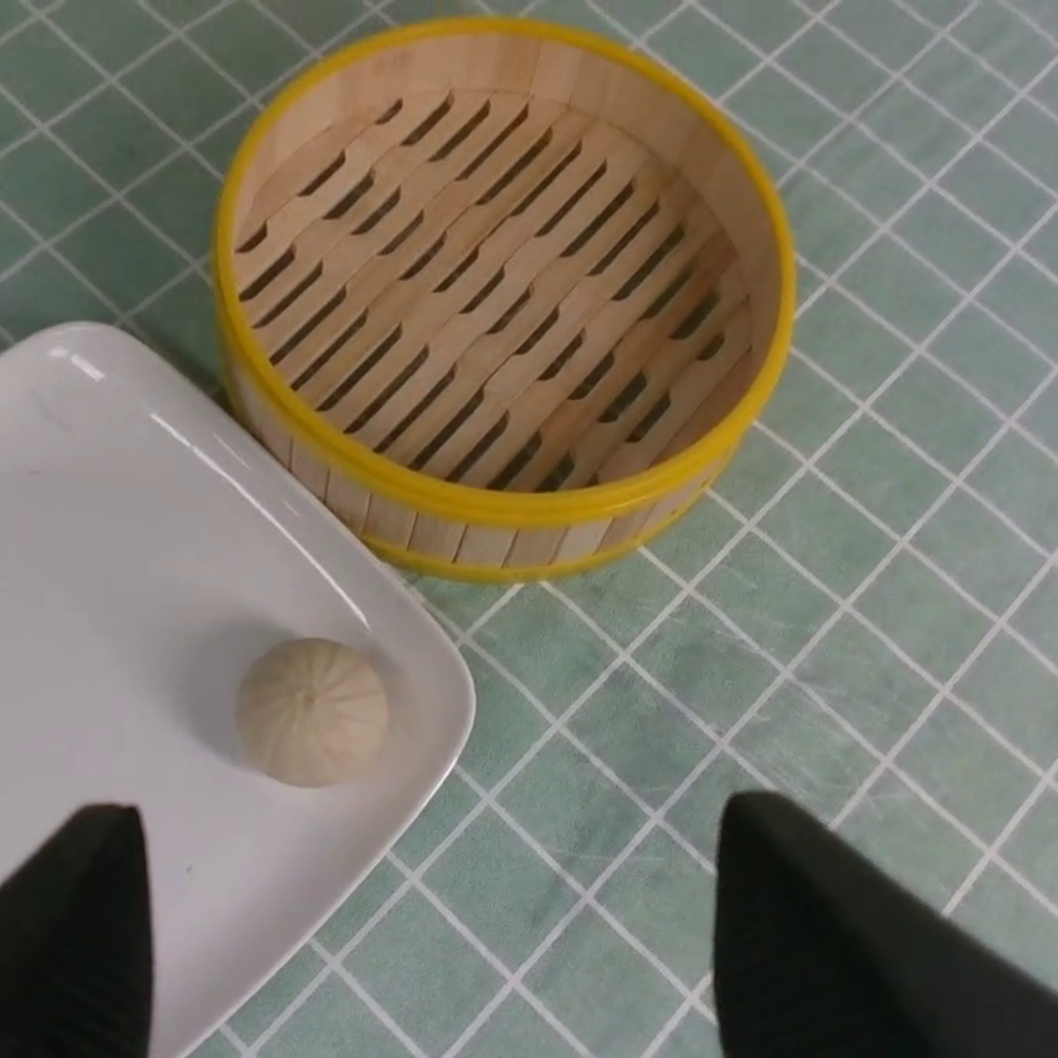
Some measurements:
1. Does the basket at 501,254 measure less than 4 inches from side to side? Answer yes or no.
no
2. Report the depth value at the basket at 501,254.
approximately 55.7 centimeters
